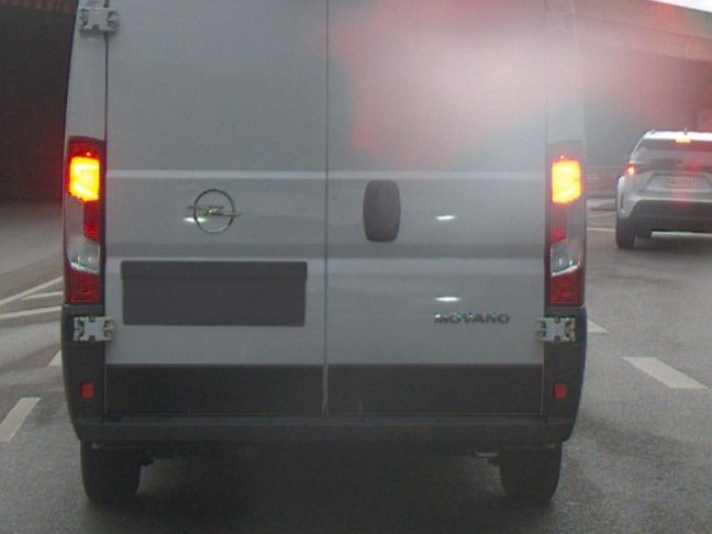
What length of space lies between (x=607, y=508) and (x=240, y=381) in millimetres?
1478

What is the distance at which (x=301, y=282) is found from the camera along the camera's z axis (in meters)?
6.74

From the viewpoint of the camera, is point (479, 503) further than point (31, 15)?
No

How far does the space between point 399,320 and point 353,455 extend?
1.71ft

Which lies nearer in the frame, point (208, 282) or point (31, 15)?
point (208, 282)

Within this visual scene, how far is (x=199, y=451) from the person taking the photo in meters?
7.30

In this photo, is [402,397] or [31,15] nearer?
[402,397]

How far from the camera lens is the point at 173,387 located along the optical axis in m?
6.68

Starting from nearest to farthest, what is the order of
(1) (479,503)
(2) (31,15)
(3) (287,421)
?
(3) (287,421)
(1) (479,503)
(2) (31,15)

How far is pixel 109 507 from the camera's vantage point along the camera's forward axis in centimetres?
666

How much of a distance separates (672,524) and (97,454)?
7.36 feet

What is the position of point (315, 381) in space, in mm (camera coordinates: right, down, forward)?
(-149, 407, 6679)

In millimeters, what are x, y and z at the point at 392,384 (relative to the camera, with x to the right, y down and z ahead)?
(140, 419, 6784)

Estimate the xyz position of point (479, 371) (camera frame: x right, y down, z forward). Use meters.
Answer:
(0.47, 0.38, 6.77)

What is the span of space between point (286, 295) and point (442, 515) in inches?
38.9

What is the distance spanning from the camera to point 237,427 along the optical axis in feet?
21.9

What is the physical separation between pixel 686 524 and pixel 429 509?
1.06 m

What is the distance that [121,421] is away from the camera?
666 cm

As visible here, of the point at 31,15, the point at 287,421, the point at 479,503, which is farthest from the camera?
the point at 31,15

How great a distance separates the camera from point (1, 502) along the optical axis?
7.48 meters

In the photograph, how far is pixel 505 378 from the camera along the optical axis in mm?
6757

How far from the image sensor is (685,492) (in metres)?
7.56

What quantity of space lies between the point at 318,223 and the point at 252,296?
1.18 feet
